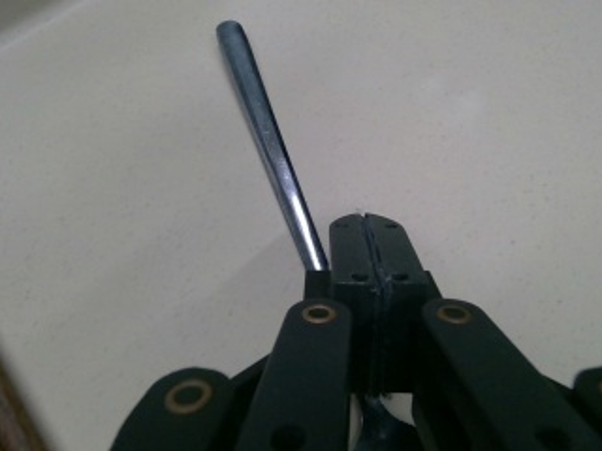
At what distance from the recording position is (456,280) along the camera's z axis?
0.114 m

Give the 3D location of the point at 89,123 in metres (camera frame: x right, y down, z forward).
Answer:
(-0.070, -0.034, 0.139)

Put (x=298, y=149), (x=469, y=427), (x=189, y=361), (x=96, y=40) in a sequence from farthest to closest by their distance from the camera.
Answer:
(x=96, y=40) → (x=298, y=149) → (x=189, y=361) → (x=469, y=427)

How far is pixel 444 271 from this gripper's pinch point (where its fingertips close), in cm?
2.7

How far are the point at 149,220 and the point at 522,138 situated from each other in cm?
12.1

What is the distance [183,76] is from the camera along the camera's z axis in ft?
0.475

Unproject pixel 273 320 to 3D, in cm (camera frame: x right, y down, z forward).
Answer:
(-0.7, 2.6, 11.2)

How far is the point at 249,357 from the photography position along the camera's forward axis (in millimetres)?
109

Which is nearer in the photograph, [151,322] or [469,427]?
[469,427]

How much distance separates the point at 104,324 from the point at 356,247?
0.242ft

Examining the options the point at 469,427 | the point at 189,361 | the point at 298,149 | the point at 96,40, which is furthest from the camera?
the point at 96,40

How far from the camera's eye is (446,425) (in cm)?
6.6

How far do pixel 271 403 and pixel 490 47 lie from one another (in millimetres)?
146

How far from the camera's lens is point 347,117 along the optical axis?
0.135m

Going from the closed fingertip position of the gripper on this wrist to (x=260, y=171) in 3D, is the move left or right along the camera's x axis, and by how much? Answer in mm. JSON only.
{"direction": "left", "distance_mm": 28}

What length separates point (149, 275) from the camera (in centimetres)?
11.8

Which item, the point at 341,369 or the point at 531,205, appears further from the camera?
the point at 531,205

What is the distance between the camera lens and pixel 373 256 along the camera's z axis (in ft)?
0.284

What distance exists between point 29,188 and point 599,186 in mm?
178

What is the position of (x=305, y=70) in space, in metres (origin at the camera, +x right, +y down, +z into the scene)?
(0.002, -0.054, 0.143)

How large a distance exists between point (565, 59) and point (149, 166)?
14.9 cm

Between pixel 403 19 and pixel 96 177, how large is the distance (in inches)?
4.77

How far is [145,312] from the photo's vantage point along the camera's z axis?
11.4 centimetres

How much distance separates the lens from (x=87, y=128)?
138mm

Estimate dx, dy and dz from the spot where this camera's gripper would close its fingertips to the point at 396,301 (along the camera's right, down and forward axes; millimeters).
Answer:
(3, 7, -36)

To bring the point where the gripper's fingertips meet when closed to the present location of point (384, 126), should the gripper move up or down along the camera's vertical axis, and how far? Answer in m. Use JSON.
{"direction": "up", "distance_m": 0.040}

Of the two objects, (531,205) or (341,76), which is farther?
(341,76)
